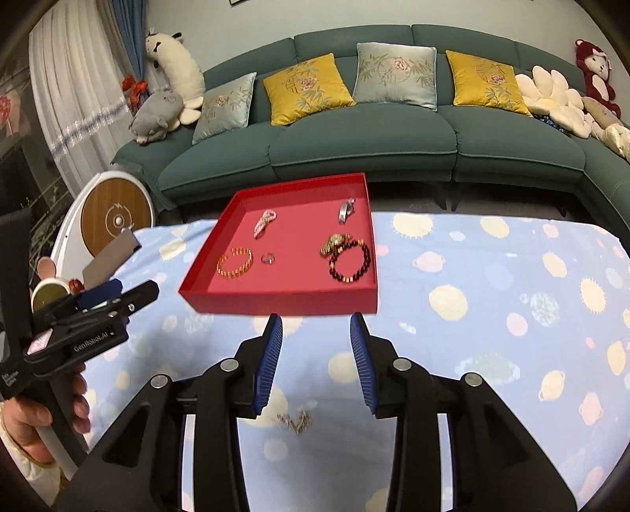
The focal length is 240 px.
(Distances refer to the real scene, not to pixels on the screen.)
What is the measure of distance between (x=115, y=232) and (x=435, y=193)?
1.56 meters

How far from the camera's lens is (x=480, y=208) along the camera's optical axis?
89.4 cm

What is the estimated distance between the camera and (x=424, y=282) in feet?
0.87

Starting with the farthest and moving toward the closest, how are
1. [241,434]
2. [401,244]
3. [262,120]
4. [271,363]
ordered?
[262,120] → [401,244] → [241,434] → [271,363]

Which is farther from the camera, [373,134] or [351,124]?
[351,124]

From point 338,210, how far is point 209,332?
0.28m

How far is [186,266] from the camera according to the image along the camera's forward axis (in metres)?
0.39

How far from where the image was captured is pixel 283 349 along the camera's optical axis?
245 millimetres

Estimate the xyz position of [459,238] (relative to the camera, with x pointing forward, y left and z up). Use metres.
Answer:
(0.299, -0.204, 0.025)

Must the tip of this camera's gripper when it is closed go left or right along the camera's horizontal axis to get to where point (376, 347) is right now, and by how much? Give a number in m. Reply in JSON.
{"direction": "right", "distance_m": 0.023}

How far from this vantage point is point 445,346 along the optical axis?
0.673 feet

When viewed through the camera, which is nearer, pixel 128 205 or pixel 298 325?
pixel 298 325

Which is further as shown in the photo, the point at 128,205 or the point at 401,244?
the point at 128,205

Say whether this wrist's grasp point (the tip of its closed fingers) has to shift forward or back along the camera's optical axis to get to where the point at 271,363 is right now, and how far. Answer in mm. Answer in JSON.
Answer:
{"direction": "back", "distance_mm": 40}

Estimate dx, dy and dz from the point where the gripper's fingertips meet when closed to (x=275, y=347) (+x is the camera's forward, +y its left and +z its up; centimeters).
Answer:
(-3.0, 1.9, -0.3)

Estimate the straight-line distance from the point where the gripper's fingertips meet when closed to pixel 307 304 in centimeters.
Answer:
12.2

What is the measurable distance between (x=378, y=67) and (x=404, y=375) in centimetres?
127.9

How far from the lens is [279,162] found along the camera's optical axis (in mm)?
879

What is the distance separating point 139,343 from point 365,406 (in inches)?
13.01

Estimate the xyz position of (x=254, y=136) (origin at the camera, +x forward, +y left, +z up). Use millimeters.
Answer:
(977, 273, 537)

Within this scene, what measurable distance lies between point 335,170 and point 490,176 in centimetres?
60.6

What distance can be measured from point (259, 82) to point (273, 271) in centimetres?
134.2

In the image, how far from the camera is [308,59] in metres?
1.09

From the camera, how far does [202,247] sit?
1.080 ft

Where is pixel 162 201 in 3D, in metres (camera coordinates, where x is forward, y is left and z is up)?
(1.176, 0.888, 0.315)

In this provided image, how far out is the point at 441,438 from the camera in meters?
0.13

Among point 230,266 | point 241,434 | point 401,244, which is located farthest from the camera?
point 230,266
